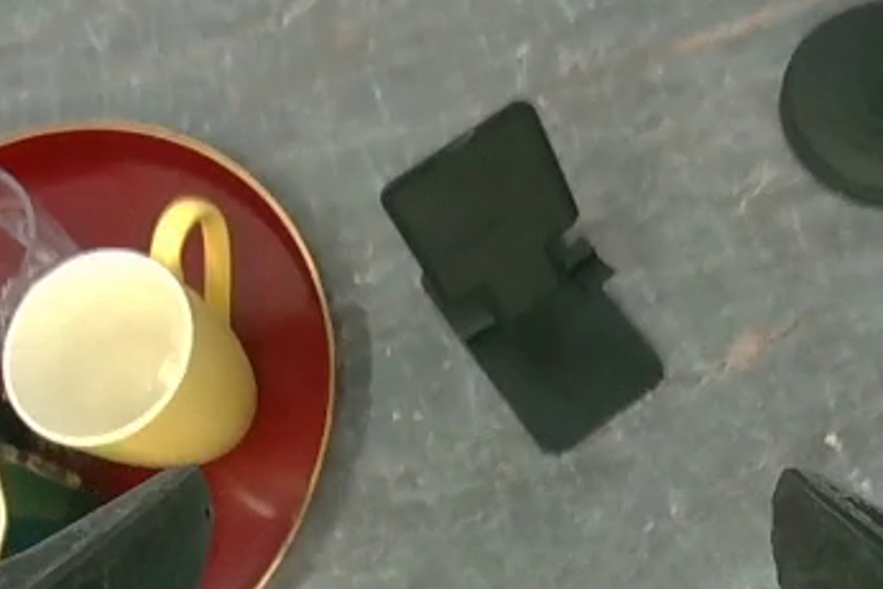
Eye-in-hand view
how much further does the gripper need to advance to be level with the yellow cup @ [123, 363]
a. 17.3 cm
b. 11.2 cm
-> a
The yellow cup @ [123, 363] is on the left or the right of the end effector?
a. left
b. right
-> a
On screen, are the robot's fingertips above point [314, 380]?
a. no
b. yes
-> a
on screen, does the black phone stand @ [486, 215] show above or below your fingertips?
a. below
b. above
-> b
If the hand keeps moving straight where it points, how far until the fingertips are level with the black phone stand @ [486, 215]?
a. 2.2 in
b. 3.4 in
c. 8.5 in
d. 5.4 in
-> c
